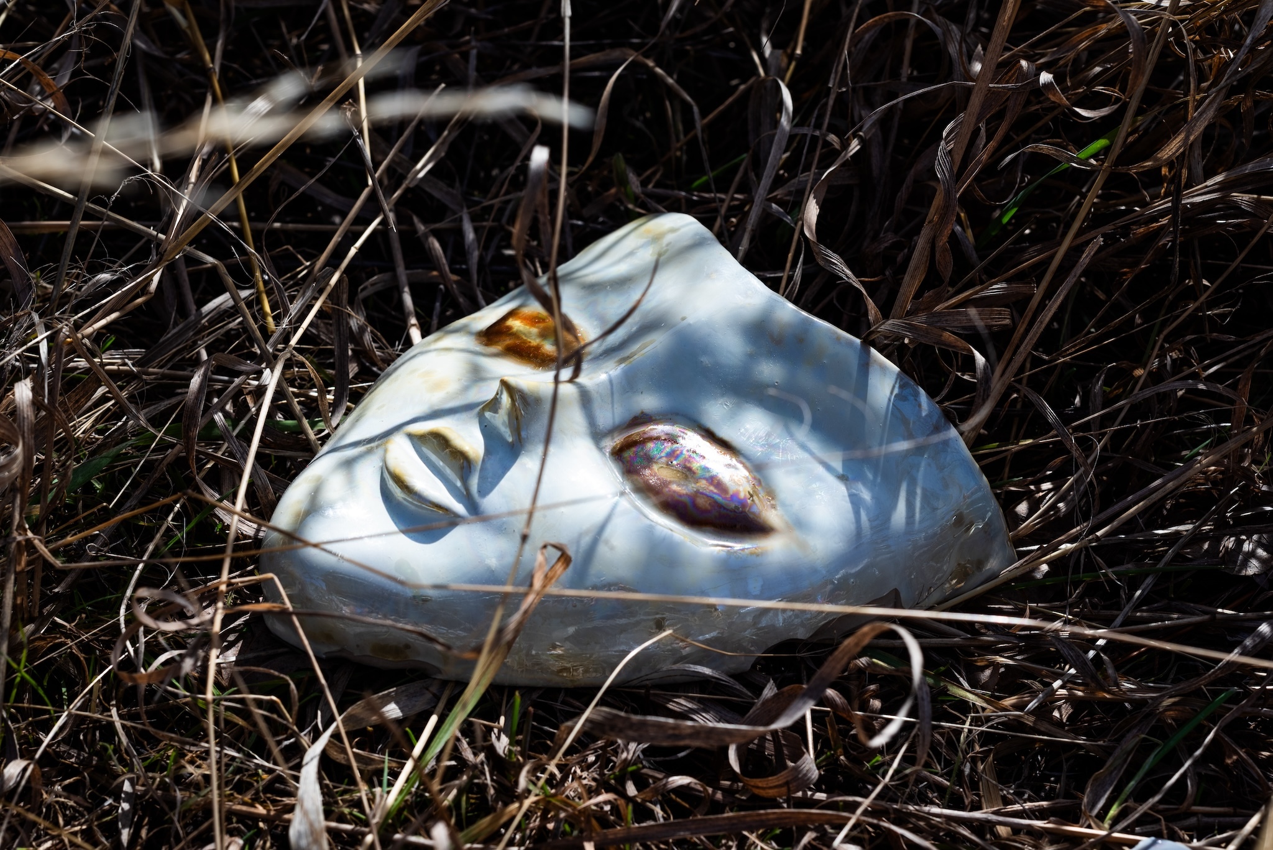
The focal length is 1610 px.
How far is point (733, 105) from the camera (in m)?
0.554
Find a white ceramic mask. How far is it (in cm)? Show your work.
Location: (634, 479)
Endpoints: (273, 520), (960, 444)
Apparent size = √((960 - 273)² + (520 - 444)²) = 691 px
Physical size ≈ 17.6 cm
Depth = focal length × physical size / apparent size = 1610 × 17.6 / 691 = 41.0 cm
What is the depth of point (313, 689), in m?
0.416
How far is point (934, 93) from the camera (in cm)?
49.9
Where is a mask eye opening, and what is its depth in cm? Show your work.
Location: (693, 480)
Endpoints: (616, 437), (776, 528)
Apparent size = √((776 - 616)² + (528 - 437)²) = 184 px
Physical size ≈ 4.6 cm
Depth = focal length × physical size / apparent size = 1610 × 4.6 / 184 = 40.2 cm
